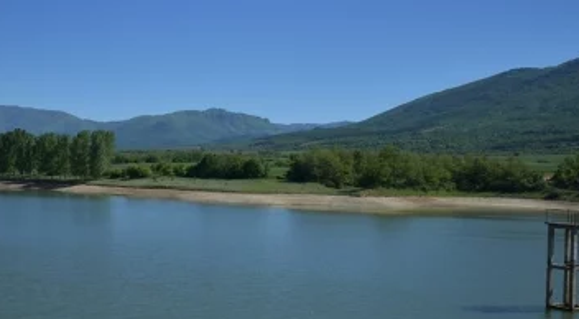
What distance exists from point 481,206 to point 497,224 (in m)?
16.9

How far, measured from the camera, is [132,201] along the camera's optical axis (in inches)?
2965

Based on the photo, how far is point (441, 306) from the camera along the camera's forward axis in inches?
977

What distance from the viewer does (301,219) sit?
58.4m

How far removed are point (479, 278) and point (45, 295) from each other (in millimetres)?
16330

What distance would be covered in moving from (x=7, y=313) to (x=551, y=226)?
1721 cm

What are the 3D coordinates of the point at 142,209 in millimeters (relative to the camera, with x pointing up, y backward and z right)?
(-4029, -65041, -11871)

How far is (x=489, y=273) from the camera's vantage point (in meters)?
32.9

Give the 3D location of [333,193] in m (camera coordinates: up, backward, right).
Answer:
(-3.23, -78.40, 4.06)

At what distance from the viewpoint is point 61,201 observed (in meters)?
71.7

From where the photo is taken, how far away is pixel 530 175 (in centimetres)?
8157

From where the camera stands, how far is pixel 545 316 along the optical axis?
2394 centimetres

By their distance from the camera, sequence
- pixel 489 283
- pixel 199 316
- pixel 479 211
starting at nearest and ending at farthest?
pixel 199 316 → pixel 489 283 → pixel 479 211

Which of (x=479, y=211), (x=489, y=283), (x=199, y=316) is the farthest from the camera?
(x=479, y=211)

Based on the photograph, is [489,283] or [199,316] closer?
[199,316]

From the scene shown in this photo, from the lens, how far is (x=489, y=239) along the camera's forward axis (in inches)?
1864

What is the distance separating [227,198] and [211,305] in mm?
53417

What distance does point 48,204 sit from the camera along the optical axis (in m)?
66.8

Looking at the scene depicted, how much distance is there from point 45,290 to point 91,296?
1.87 meters

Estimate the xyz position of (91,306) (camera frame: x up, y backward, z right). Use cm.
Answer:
(-408, -2203, -548)

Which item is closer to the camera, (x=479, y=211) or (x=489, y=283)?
(x=489, y=283)

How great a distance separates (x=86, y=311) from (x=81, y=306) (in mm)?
787
